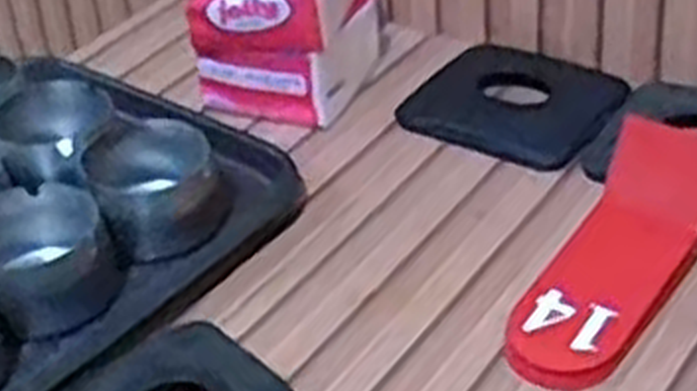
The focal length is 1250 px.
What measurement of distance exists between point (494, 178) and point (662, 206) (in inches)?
4.89

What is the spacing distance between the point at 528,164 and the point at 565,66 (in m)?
0.11

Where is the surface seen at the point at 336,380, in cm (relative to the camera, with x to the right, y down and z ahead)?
(-0.6, 9.6, 65.6)

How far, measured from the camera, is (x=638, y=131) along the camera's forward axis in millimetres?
714

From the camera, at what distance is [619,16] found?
855mm

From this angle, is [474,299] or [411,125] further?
[411,125]

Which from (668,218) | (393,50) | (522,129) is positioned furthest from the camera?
(393,50)

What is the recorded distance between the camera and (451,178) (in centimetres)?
80.6

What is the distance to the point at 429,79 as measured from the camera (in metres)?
0.87

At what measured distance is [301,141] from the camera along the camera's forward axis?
2.764ft

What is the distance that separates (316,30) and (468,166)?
0.433 ft

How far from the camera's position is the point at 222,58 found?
85.8 cm

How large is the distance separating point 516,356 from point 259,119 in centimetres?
29.6

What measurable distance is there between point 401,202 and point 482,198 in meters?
0.05

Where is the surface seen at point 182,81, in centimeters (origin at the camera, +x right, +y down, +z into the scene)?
(-11.8, -8.0, 87.9)

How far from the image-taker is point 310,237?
0.78 meters

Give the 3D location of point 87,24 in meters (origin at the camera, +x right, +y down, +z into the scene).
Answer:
(-0.256, -0.168, 1.216)

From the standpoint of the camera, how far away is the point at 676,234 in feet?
2.29

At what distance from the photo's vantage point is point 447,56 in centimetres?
89.0

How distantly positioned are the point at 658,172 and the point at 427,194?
157 millimetres

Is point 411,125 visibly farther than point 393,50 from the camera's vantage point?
No

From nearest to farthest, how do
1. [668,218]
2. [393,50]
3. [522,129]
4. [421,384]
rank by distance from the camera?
[421,384], [668,218], [522,129], [393,50]

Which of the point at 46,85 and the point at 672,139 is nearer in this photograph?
the point at 672,139
